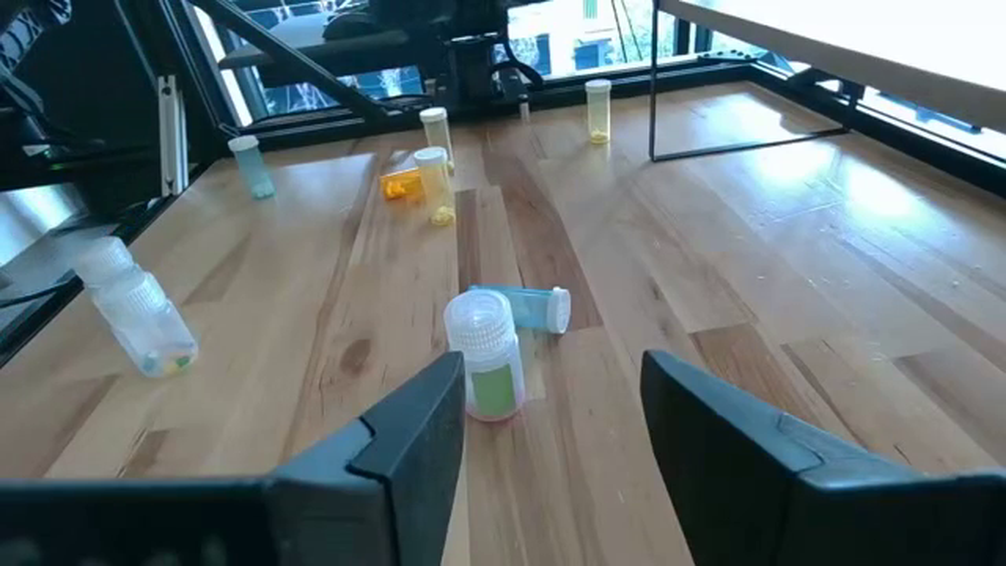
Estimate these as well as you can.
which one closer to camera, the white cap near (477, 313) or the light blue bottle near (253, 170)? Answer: the white cap
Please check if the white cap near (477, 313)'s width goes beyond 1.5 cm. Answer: yes
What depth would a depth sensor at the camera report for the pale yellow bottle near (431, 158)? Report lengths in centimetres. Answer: 40.8 cm
